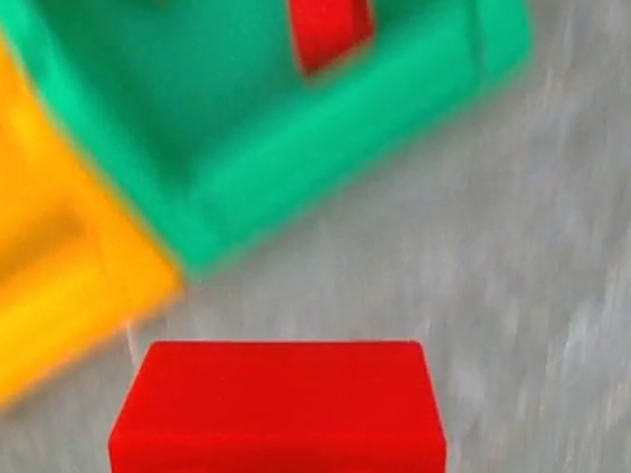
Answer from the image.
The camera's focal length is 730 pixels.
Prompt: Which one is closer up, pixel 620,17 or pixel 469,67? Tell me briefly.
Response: pixel 469,67

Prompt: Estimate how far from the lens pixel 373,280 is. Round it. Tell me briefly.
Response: About 24 centimetres from the camera.

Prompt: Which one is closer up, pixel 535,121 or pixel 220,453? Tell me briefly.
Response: Looks like pixel 220,453.

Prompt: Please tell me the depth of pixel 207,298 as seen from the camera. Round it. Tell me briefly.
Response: 25 centimetres or so.

